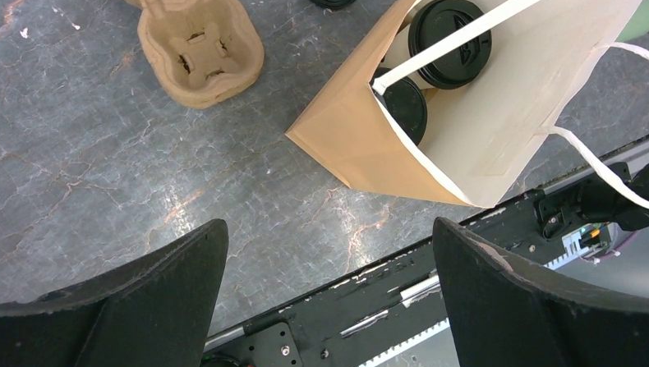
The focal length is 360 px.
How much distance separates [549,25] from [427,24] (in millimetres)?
105

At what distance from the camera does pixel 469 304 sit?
0.11 m

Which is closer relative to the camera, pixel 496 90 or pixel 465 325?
pixel 465 325

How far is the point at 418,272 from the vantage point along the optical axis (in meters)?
0.49

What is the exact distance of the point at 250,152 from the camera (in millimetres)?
433

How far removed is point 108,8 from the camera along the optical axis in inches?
15.42

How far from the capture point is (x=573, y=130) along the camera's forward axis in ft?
1.84

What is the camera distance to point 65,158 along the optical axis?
385 millimetres

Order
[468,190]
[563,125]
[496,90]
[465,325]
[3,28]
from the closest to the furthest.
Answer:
1. [465,325]
2. [468,190]
3. [496,90]
4. [3,28]
5. [563,125]

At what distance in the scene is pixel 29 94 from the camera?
0.38 meters

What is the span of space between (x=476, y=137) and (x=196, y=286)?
0.788 feet

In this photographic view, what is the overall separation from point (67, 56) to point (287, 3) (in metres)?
0.25

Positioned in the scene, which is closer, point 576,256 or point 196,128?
point 196,128

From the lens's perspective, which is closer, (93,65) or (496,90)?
(496,90)

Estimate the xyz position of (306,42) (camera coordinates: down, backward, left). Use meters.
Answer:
(-0.179, -0.448, 0.023)

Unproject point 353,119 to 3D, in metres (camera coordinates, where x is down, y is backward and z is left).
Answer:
(-0.043, -0.239, -0.020)

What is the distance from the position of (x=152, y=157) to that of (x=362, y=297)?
1.026 ft

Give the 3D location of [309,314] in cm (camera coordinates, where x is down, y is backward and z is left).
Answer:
(16.8, -45.3, 1.9)

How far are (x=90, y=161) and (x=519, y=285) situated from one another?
0.43m

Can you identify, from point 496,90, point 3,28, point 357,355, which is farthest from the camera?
point 357,355

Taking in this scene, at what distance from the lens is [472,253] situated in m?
0.10

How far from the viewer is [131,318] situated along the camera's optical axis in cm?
7.9

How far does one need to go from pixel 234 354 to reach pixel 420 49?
0.40 metres
